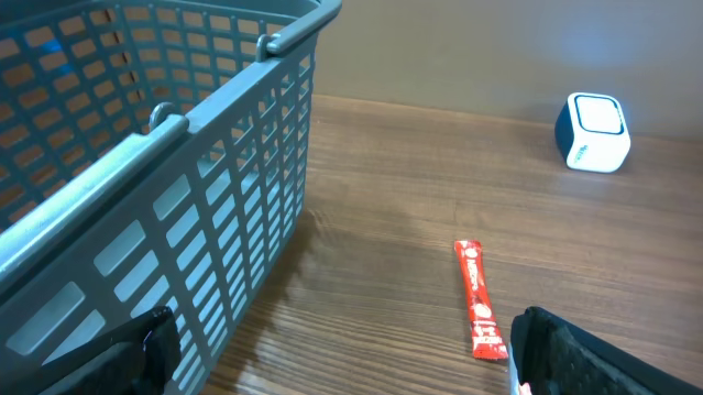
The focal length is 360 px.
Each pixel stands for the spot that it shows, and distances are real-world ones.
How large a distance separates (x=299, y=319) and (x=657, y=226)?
52.9cm

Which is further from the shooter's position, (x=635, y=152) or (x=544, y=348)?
(x=635, y=152)

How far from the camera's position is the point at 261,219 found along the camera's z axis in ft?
1.049

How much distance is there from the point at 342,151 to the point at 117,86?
33.7 cm

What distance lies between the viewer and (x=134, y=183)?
0.488ft

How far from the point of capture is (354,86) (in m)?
0.754

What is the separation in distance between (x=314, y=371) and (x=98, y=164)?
292 mm

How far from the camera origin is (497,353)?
36.0 centimetres

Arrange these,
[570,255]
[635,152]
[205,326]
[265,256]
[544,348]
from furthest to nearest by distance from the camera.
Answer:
1. [635,152]
2. [570,255]
3. [265,256]
4. [205,326]
5. [544,348]

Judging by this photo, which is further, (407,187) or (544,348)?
(407,187)

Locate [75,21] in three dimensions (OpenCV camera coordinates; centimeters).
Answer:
(-28.7, -18.3, 36.9)

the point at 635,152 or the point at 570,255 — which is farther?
the point at 635,152

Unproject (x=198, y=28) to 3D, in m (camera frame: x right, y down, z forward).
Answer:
(-0.166, -0.184, 0.386)

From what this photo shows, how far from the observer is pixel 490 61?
26.21 inches

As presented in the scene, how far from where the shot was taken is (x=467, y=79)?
69.7 cm

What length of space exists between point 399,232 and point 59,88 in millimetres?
417

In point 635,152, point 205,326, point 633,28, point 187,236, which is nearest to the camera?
point 187,236

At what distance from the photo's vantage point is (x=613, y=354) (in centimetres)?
6.7

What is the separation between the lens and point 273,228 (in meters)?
0.368

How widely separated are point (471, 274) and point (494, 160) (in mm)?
270

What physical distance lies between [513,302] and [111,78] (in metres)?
0.527

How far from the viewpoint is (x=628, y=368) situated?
63mm

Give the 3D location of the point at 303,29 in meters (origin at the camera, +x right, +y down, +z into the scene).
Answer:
(-0.034, -0.119, 0.252)
